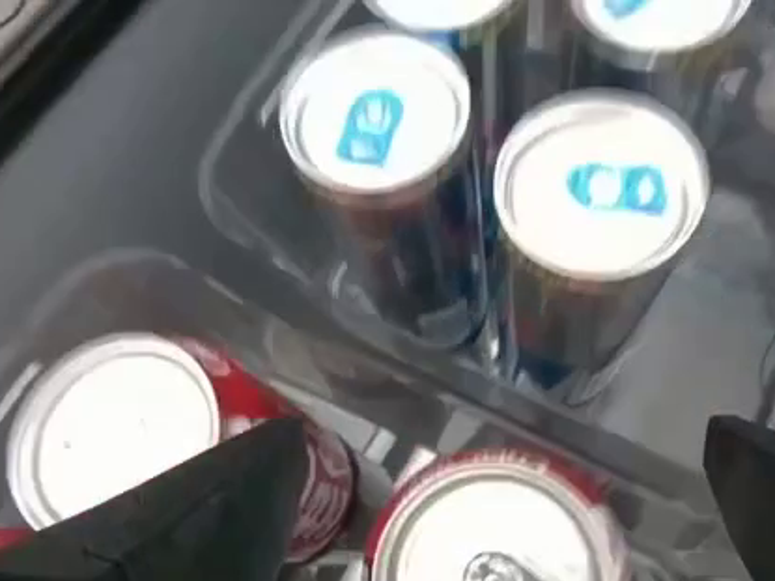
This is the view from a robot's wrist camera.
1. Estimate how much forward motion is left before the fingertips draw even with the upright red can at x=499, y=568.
1.0cm.
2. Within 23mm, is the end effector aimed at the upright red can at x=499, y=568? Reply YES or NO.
NO.
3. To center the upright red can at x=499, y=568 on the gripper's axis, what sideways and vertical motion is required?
0.1cm left; 3.5cm down.
